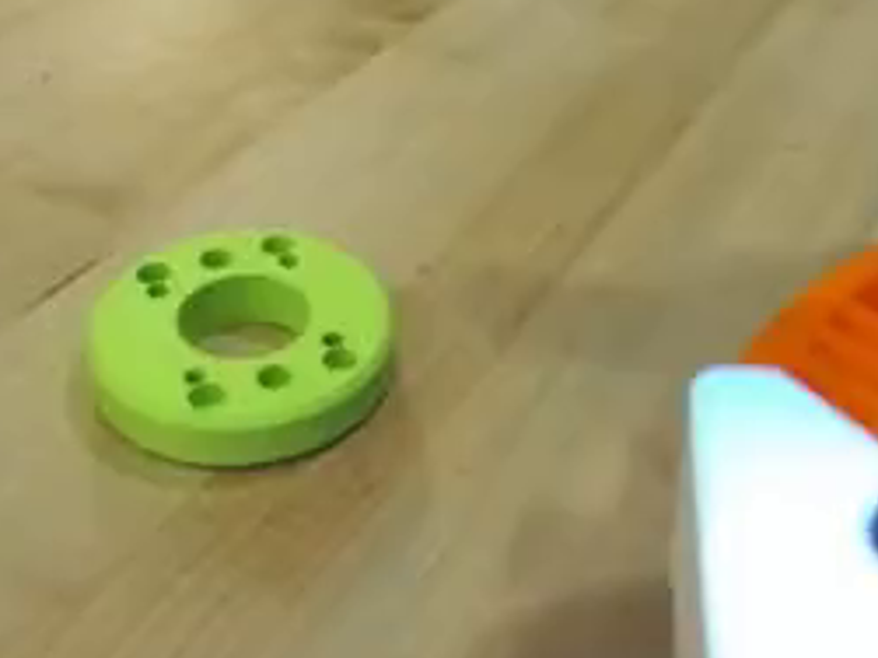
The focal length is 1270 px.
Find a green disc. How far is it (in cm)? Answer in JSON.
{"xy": [215, 400], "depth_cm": 35.9}
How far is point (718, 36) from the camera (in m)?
0.609
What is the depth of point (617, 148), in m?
0.518
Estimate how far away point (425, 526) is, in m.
0.352
